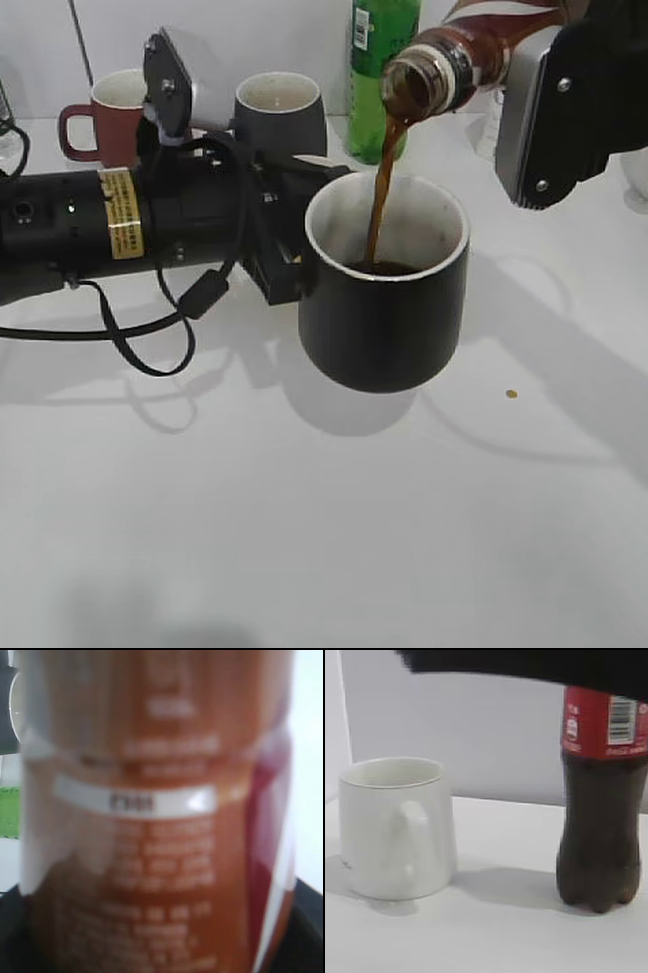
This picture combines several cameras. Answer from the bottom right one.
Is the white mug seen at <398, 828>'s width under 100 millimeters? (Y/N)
Y

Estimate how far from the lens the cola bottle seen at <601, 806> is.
428 millimeters

